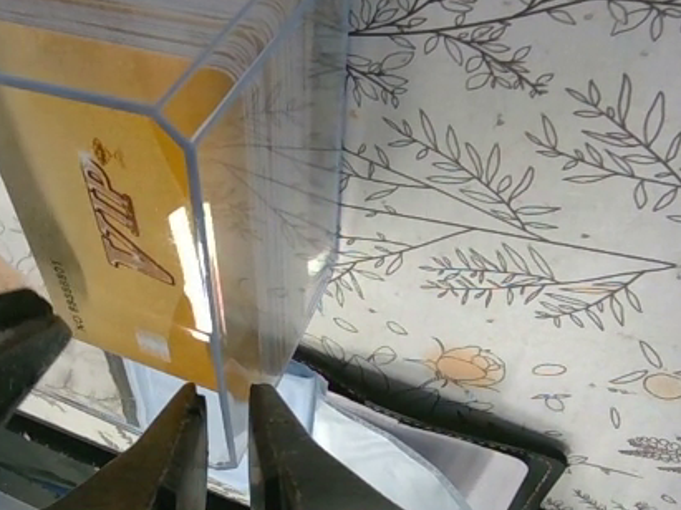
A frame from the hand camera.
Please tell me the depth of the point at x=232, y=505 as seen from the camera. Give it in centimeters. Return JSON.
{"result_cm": 34.6}
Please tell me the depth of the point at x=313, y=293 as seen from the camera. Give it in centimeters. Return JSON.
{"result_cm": 18.0}
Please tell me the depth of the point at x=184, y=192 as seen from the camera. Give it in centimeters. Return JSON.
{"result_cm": 11.7}
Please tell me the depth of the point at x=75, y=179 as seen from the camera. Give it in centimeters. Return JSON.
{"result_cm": 12.8}
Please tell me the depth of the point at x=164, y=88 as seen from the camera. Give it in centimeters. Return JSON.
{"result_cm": 11.2}
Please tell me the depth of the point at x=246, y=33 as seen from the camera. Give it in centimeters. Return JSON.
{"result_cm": 11.7}
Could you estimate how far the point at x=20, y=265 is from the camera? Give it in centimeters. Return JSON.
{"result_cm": 25.4}
